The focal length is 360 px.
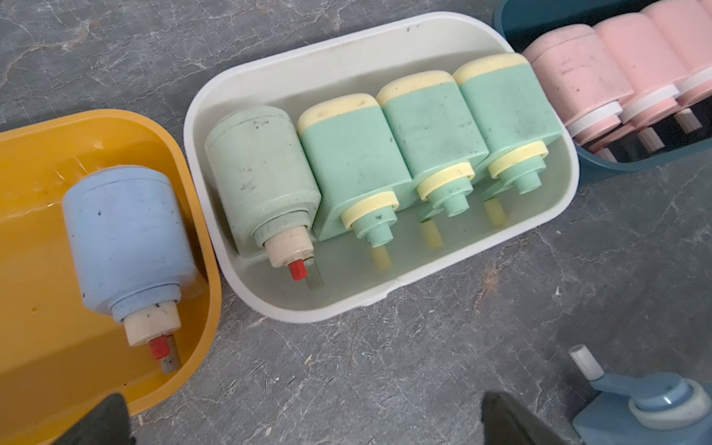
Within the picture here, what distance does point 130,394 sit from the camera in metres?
0.184

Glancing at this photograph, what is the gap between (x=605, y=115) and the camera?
10.88 inches

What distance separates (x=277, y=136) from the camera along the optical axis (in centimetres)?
19.2

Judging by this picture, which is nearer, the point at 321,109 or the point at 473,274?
the point at 321,109

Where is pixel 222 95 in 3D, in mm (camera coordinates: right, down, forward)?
(-91, -81, 230)

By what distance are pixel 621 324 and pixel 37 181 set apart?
1.440 feet

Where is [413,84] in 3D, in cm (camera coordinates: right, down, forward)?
(3.4, -8.2, 23.4)

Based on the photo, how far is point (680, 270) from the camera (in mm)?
343

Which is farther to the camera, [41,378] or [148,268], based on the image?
[41,378]

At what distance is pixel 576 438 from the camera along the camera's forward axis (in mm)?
276

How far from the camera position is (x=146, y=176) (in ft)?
0.562

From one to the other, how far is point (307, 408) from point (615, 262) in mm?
273

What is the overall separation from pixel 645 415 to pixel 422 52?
0.889 feet

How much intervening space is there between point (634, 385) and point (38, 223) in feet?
1.358

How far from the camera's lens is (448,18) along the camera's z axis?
0.285 m

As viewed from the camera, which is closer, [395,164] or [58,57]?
[395,164]

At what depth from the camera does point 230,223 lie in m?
0.188

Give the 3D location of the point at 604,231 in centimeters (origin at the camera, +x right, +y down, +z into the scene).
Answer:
(20.5, 0.7, 33.9)

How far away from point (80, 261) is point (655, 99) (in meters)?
0.389

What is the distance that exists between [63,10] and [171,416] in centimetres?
33.8

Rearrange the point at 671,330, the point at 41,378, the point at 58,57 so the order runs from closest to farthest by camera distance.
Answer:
1. the point at 41,378
2. the point at 58,57
3. the point at 671,330

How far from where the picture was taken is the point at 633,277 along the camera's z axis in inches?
12.99

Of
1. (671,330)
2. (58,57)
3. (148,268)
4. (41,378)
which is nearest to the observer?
(148,268)
